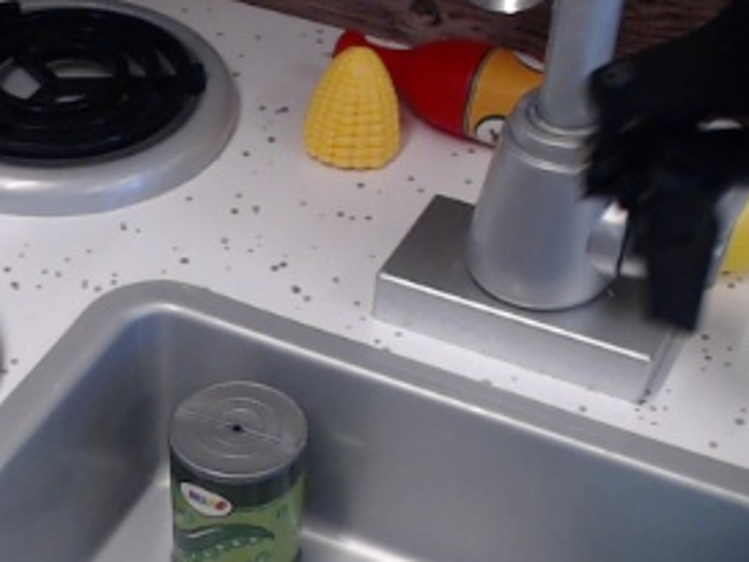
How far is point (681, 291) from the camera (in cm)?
36.6
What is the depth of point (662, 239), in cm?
35.2
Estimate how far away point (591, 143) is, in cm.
35.2
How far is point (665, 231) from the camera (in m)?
0.350
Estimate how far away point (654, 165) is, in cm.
34.3
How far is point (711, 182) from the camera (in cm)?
34.3
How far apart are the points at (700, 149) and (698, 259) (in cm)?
2.5
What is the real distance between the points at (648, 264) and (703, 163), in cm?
2.7
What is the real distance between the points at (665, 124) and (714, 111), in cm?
1.4
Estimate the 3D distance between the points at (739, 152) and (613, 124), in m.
0.029
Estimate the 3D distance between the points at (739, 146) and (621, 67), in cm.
3.2
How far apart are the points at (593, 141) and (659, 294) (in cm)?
3.8
